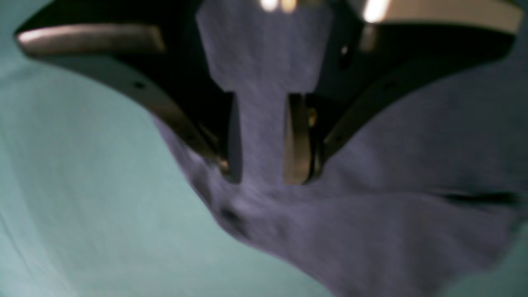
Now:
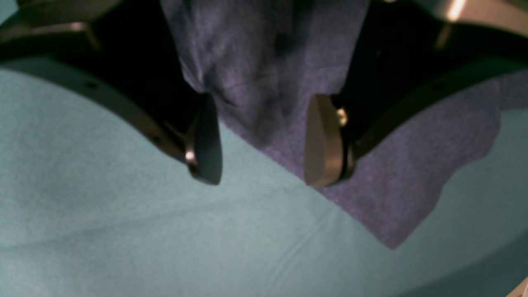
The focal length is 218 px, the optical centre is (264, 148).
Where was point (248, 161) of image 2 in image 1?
[257, 262]
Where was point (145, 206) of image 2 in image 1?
[191, 281]
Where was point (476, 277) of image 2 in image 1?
out of view
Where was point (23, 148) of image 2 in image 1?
[125, 246]
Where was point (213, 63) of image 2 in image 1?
[228, 201]
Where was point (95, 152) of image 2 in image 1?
[162, 250]
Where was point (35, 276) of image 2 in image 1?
out of view
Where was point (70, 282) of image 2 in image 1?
out of view
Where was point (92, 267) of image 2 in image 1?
out of view
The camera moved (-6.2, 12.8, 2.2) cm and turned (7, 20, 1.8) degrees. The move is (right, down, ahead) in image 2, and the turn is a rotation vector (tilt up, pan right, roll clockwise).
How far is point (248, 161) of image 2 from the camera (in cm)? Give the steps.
Match in image 1: (257, 262)
Lens distortion: small
Corrected for the turn = (257, 262) rotated by (-7, -20, -1.8) degrees = (177, 311)
Disparity in y = 311 − 161 = 150 px
Pixels from centre = 311 − 148 = 163 px
Depth = (focal length × move down − pixels from centre × move ahead) ÷ disparity = (218 × 12.8 − 163 × 2.2) ÷ 150 = (2790.4 − 358.6) ÷ 150 = 2431.8 ÷ 150 = 16.2 cm
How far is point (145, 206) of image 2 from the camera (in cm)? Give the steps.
Match in image 1: (191, 281)
Lens distortion: small
Corrected for the turn = (191, 281) rotated by (-7, -20, -1.8) degrees = (83, 362)
Disparity in y = 362 − 206 = 156 px
Pixels from centre = 362 − 148 = 214 px
Depth = (focal length × move down − pixels from centre × move ahead) ÷ disparity = (218 × 12.8 − 214 × 2.2) ÷ 156 = (2790.4 − 470.8) ÷ 156 = 2319.6 ÷ 156 = 14.9 cm
